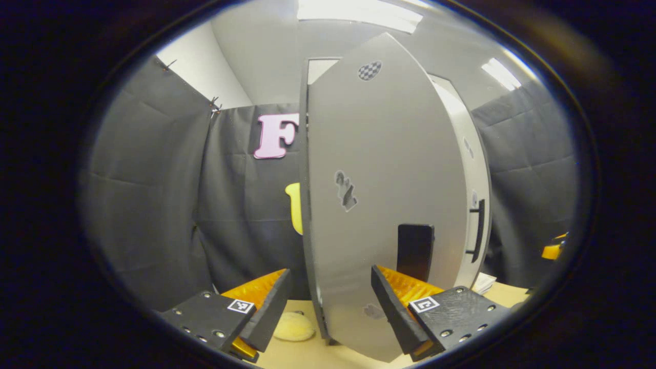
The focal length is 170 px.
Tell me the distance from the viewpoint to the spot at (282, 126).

Approx. 920 millimeters.

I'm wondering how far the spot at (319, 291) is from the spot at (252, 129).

Approx. 1006 millimeters.

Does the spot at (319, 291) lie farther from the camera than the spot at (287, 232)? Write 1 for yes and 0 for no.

0

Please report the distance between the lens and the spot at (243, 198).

Approx. 793 millimeters.

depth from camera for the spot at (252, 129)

Approx. 893 millimeters.

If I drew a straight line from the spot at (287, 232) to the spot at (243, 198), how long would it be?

Approx. 314 millimeters.

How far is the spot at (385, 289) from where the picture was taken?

Approx. 91 millimeters.

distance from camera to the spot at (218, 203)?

Approx. 753 millimeters.

